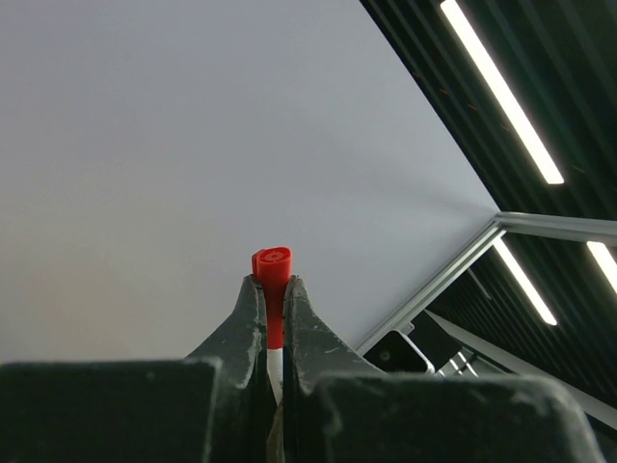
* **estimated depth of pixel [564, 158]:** 2.3 m.
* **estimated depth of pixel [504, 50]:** 2.2 m.
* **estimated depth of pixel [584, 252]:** 2.8 m.
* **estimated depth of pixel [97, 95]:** 0.7 m.
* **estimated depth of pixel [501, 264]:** 3.7 m.
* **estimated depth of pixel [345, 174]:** 0.8 m.
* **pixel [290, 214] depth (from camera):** 0.8 m.
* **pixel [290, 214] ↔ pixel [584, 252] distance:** 2.7 m.
